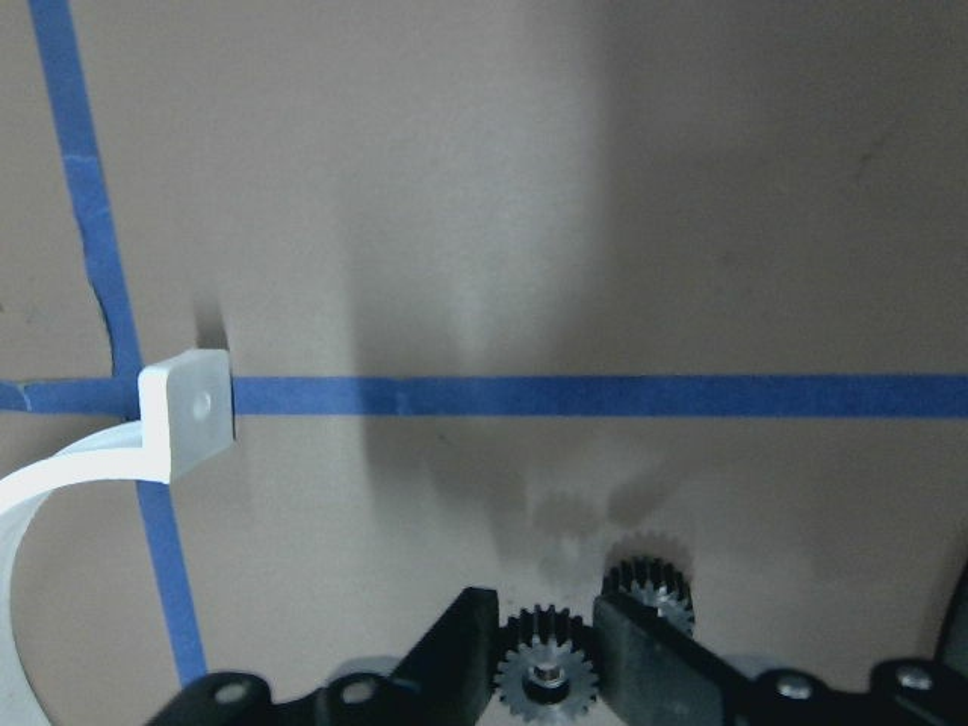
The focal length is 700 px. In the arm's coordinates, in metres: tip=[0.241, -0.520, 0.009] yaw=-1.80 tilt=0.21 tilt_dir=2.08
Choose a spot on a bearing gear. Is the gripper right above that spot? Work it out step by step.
Bearing gear: pixel (646, 578)
Going straight down, the gripper lands at: (548, 576)
Error right in the picture: about 0.024 m
Error up in the picture: about 0.004 m
Picture right, in the arm's axes = (cos(yaw), sin(yaw)) = (cos(-1.80), sin(-1.80)) = (-0.227, -0.974)
Picture up, in the arm's axes = (-sin(yaw), cos(yaw)) = (0.974, -0.227)
Move = error right * picture right + error up * picture up = 0.024 * (-0.227, -0.974) + 0.004 * (0.974, -0.227) = (-0.002, -0.024) m
Goal = tip + move = (0.241, -0.520) + (-0.002, -0.024) = (0.239, -0.544) m
Length of the move = sqrt((-0.002)^2 + (-0.024)^2) = 0.024 m
Lined up (within 0.02 m)? 0.024 >= 0.02, so no
